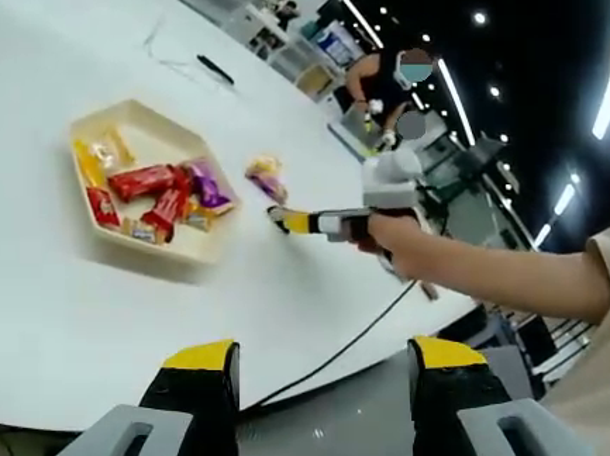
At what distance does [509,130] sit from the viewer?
3.944 m

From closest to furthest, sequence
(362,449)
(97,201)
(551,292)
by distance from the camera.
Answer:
(97,201) → (551,292) → (362,449)

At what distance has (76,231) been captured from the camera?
0.196 meters

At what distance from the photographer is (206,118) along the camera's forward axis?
1.564 ft

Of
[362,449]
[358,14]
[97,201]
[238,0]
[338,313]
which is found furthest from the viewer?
[358,14]

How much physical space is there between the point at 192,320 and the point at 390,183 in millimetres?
273

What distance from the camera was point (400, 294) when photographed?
27.15 inches

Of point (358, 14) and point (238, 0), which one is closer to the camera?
point (238, 0)

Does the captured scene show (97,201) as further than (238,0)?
No

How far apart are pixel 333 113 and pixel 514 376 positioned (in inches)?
63.83

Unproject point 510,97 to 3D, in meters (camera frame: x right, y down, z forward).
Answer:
(3.093, -1.898, 3.388)

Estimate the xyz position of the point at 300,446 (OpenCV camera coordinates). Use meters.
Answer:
(-0.007, 0.219, 0.239)

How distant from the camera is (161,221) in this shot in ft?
0.862

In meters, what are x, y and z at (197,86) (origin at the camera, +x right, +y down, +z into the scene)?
(-0.217, -0.277, 0.521)

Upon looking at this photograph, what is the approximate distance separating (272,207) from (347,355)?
0.247 m

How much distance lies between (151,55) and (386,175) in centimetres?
47.7

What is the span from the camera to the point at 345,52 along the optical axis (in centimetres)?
434.6

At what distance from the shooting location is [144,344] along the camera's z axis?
0.646ft

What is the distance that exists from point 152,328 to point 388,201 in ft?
0.957

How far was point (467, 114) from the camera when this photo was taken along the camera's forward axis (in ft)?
14.849

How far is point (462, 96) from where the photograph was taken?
4390mm

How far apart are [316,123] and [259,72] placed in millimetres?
298

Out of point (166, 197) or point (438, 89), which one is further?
point (438, 89)
